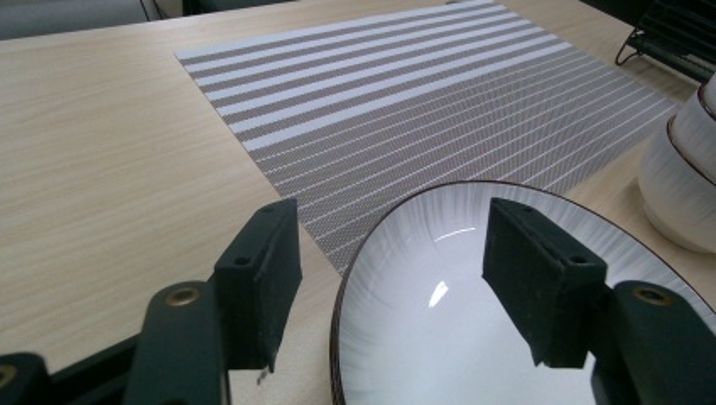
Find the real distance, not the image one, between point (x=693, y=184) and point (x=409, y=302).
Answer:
~0.196 m
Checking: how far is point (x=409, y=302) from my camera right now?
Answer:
~0.192 m
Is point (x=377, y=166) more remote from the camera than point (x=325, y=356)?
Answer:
yes
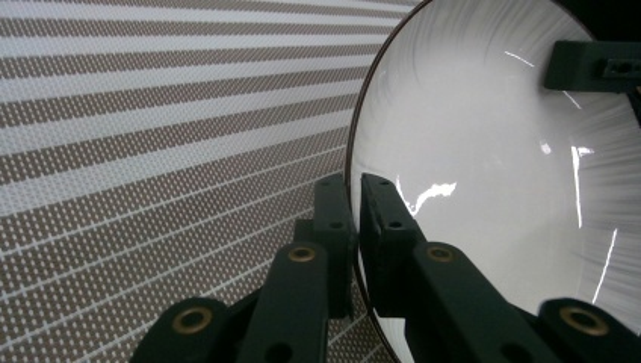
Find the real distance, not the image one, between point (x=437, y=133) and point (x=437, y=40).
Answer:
~0.042 m
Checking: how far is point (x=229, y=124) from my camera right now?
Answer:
~0.158 m
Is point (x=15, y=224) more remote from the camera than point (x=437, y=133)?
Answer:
no
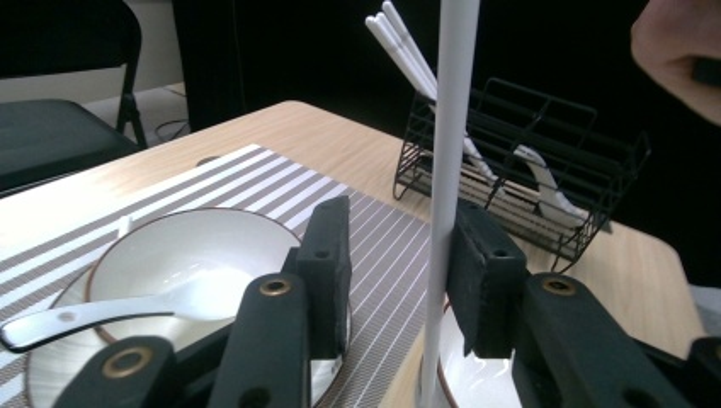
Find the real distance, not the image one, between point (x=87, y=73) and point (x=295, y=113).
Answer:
~1.212 m
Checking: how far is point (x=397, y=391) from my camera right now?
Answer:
~0.246 m
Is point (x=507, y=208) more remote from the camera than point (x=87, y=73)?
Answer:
no
